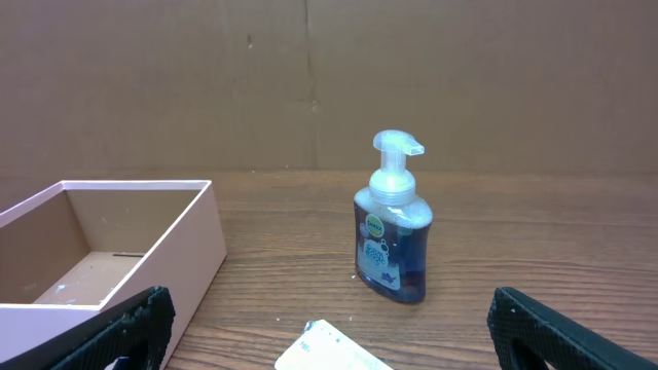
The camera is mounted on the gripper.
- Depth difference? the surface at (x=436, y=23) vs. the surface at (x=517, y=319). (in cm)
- 42.6 cm.
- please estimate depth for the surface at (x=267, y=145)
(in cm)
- 62.7 cm.
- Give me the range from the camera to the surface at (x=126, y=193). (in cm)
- 38.9 cm.
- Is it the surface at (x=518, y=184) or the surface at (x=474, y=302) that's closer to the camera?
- The surface at (x=474, y=302).
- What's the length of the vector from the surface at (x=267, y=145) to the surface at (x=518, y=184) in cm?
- 44.3 cm.
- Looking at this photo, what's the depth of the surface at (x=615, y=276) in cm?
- 35.1 cm.
